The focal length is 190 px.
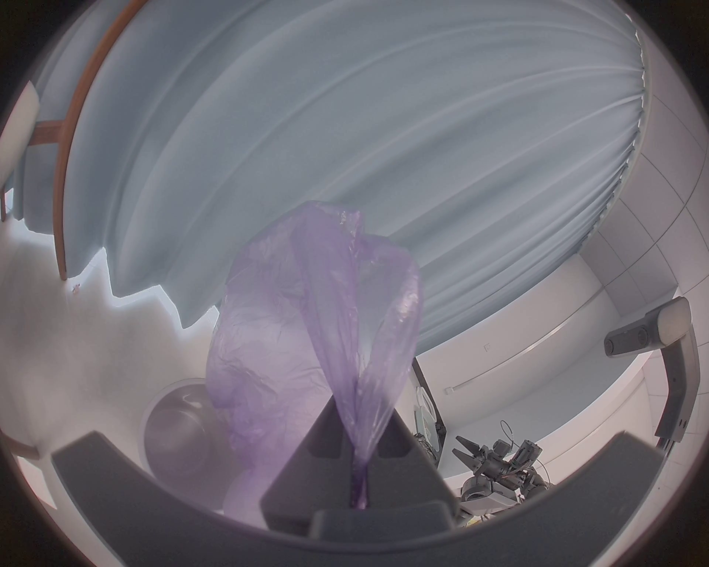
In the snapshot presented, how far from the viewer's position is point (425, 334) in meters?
1.462

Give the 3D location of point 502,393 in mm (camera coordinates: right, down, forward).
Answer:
(1561, 1153, 1537)

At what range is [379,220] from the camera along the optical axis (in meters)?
0.406

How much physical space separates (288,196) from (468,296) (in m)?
1.129

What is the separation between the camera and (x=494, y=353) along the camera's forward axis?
1739mm

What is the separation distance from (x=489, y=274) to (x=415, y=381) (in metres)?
1.563

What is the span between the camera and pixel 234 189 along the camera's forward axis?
0.998ft

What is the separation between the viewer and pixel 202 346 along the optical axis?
474 mm

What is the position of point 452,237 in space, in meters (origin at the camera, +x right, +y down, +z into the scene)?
(0.293, -0.140, 0.527)

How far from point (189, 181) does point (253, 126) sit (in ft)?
0.451

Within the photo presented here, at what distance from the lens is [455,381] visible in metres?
1.847

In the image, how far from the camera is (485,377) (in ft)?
5.600

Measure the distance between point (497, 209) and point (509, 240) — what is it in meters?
0.298

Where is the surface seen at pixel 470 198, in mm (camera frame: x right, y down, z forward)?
(327, -243, 464)

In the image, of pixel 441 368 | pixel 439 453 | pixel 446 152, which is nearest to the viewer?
pixel 446 152

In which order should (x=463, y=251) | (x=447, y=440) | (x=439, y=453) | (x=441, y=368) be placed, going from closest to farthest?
(x=463, y=251)
(x=439, y=453)
(x=447, y=440)
(x=441, y=368)

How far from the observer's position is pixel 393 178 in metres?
0.377

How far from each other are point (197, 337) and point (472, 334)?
2.337m

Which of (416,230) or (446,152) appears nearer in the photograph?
(446,152)

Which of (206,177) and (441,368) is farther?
(441,368)

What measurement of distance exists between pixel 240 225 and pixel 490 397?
8.110ft

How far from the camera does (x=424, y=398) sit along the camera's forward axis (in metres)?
1.736

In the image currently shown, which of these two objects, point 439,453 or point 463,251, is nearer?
point 463,251
